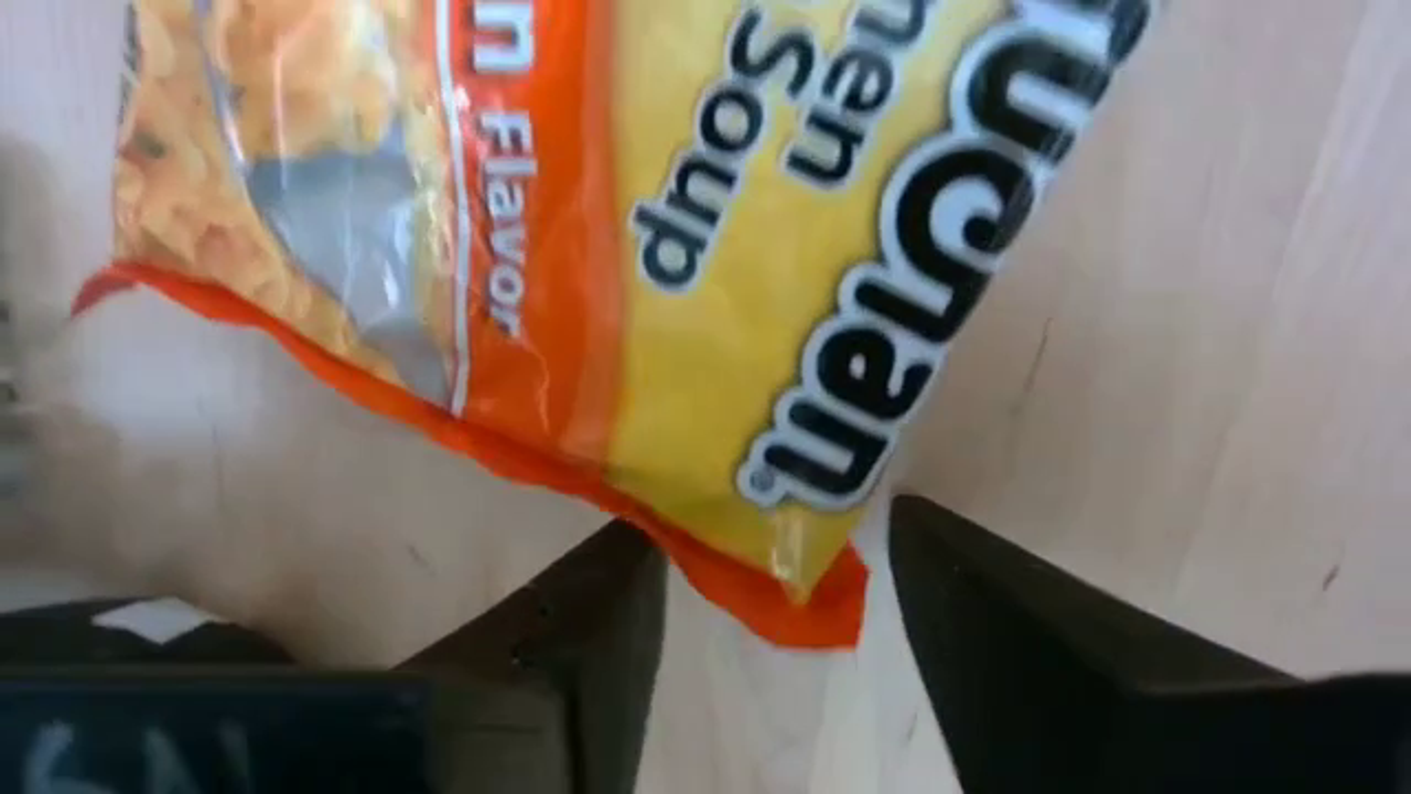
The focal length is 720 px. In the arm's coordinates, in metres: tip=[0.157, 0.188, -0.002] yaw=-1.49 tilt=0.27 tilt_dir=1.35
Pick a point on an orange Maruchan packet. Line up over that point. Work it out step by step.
Orange Maruchan packet: pixel (614, 228)
Spot straight below the gripper: (777, 521)
Error right in the picture ≈ -0.013 m
Error up in the picture ≈ 0.044 m
Picture right, in the arm's axes = (cos(yaw), sin(yaw)) = (cos(-1.49), sin(-1.49)) = (0.081, -0.997)
Picture up, in the arm's axes = (-sin(yaw), cos(yaw)) = (0.997, 0.081)
Move = error right × picture right + error up × picture up = -0.013 × (0.081, -0.997) + 0.044 × (0.997, 0.081) = (0.043, 0.017) m
Target = tip + move = (0.157, 0.188) + (0.043, 0.017) = (0.200, 0.205) m
Length of the move = √(0.043² + 0.017²) = 0.046 m
Lined up before the move (within 0.02 m)? 0.046 ≥ 0.02, so no
